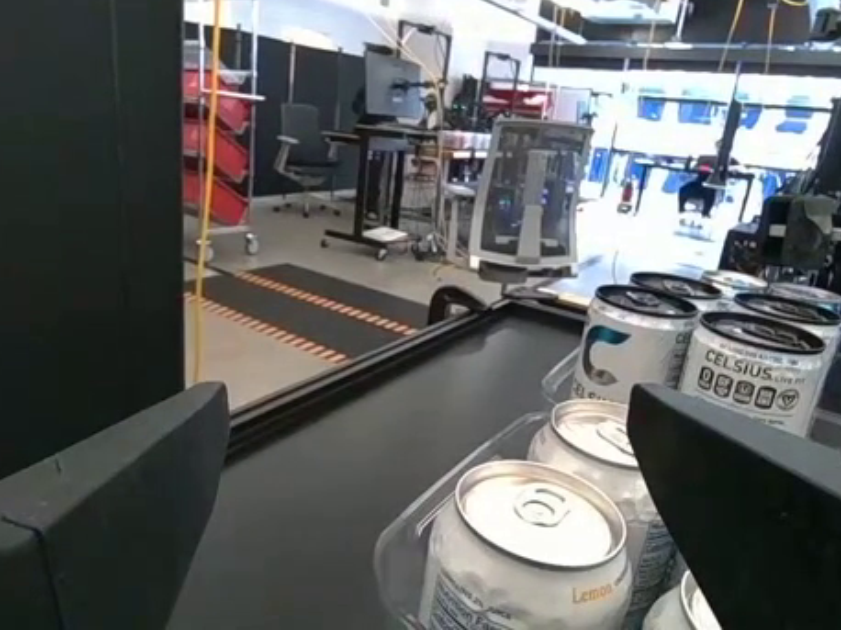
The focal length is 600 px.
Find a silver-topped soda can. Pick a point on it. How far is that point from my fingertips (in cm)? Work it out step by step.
Where the fingertips would meet: pixel (442, 409), depth ≈ 11.0 cm
Silver-topped soda can: pixel (526, 553), depth ≈ 17.0 cm
Ahead = object depth - fingertip depth = 17.0 - 11.0 = 6.0 cm
Right of the fingertips ≈ 3.0 cm
Down from the fingertips ≈ 5.2 cm
Straight-line distance = √(ahead² + right² + down²) = √(6.0² + 3.0² + 5.2²) = 8.5 cm
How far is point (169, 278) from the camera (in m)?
1.383
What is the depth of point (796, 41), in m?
3.987
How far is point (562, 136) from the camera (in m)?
2.359
